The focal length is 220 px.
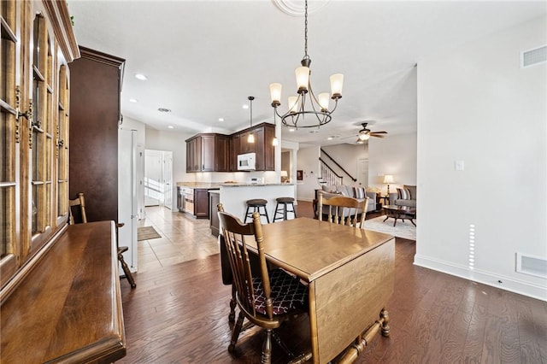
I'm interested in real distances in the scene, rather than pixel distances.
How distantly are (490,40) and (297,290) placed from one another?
10.5 ft

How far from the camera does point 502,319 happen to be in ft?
5.71

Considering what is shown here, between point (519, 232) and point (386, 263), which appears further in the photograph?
point (519, 232)

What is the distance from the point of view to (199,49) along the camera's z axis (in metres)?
2.61

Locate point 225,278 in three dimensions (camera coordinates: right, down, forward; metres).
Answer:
(-0.36, 0.71, 1.60)

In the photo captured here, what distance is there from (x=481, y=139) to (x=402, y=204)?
397cm

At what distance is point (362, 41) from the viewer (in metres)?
2.44

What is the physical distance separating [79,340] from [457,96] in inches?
139

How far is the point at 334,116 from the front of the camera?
17.9ft

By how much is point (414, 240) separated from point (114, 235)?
14.3ft

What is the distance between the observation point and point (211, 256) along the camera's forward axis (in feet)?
10.1

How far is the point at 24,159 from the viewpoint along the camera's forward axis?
751mm

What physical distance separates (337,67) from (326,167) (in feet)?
25.4

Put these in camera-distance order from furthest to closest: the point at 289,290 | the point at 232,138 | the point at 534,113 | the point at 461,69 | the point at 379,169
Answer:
the point at 379,169
the point at 232,138
the point at 461,69
the point at 534,113
the point at 289,290

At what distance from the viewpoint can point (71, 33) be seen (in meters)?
1.30

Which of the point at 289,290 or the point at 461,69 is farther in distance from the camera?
the point at 461,69

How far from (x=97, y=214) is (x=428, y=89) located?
162 inches

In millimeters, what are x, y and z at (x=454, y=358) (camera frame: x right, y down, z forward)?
(1129, 1103, 1359)

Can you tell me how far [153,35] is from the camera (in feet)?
7.63

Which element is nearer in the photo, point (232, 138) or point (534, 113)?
point (534, 113)

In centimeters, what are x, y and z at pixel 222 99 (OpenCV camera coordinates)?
(-99, -161, 424)

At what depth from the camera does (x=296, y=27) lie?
220cm

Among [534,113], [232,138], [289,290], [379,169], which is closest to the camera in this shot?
[289,290]
